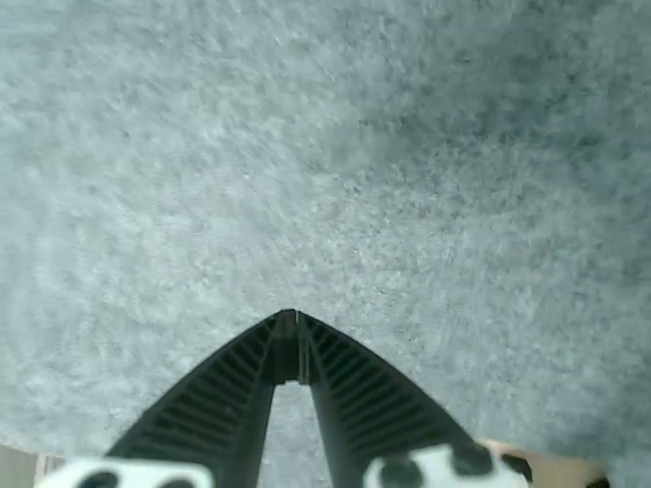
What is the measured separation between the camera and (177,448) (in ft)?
0.27

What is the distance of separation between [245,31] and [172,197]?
0.08m

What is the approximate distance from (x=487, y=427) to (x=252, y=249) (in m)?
0.15

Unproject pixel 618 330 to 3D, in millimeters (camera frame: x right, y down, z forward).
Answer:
(139, 40, 217)

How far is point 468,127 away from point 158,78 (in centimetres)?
12.9

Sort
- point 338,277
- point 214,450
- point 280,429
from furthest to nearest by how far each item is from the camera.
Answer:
point 280,429 → point 338,277 → point 214,450

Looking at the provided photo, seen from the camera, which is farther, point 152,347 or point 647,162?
point 152,347

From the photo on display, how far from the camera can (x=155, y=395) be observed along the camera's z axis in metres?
0.24

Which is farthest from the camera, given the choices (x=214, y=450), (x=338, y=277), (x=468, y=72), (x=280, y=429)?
(x=280, y=429)

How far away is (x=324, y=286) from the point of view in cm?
21.6

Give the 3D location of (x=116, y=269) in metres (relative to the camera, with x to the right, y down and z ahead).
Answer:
(-0.098, 0.012, 0.218)

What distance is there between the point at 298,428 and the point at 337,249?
102 millimetres

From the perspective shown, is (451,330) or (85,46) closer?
(85,46)

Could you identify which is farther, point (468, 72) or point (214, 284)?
point (214, 284)

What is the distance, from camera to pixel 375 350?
0.23 meters

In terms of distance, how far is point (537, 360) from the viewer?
0.22m

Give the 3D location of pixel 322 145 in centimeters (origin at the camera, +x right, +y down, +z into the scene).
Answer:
(0.0, -4.2, 19.5)

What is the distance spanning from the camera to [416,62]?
0.18 m

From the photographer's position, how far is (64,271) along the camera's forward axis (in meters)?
0.22

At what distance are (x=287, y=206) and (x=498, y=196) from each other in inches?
3.63

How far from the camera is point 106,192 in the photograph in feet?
0.68

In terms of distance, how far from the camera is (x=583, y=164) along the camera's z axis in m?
0.19

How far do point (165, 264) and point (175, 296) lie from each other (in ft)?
0.05
